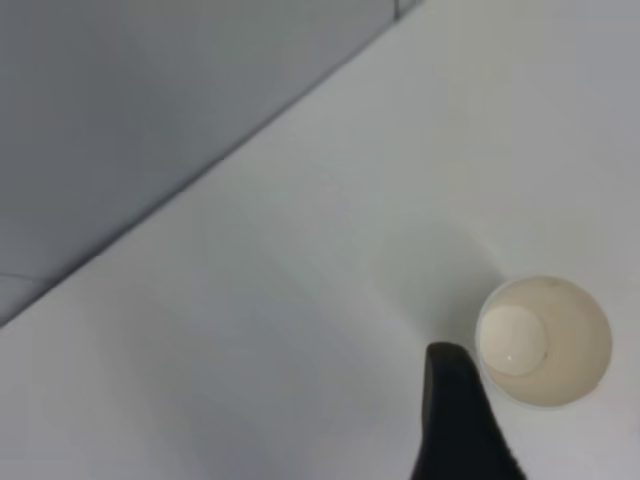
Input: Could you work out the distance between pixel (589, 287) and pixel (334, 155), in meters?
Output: 0.250
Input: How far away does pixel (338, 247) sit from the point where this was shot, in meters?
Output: 0.552
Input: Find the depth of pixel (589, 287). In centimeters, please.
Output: 52.6
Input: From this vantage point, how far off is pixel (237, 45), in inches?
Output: 17.4
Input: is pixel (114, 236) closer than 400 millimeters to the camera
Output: no
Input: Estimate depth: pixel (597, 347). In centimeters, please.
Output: 45.5
